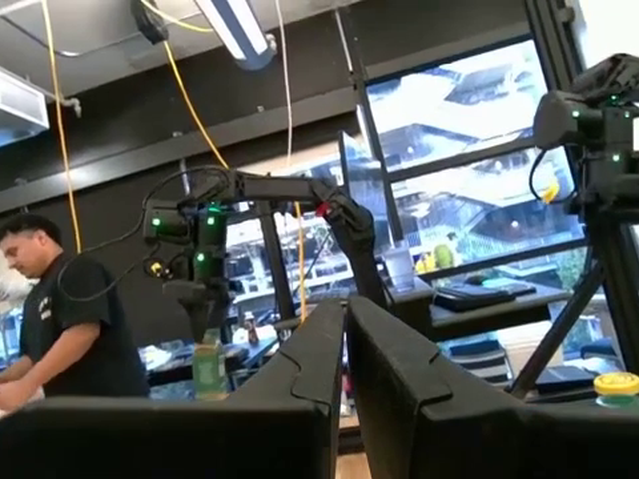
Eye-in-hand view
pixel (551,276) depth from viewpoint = 3.26 m.
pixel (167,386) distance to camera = 2.16 m.
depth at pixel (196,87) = 3.34 m.
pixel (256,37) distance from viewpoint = 1.80 m.
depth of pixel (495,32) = 3.27 m.
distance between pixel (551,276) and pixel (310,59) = 2.43 m.
